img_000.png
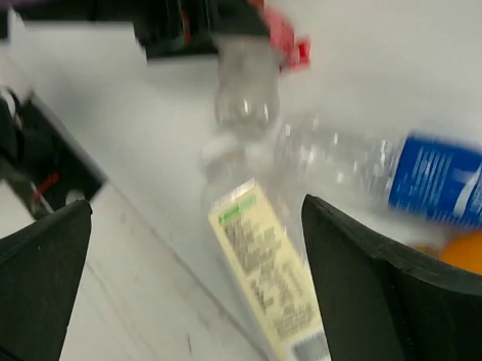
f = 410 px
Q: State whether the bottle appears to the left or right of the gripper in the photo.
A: Right
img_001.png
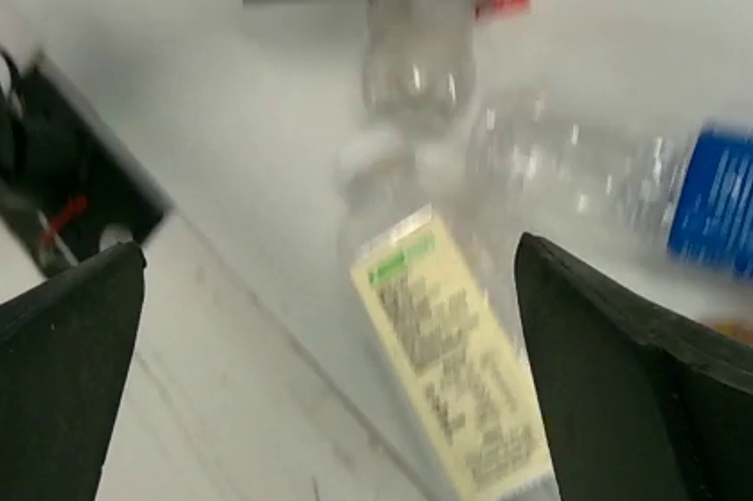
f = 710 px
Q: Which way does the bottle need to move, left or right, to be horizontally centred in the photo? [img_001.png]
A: Left
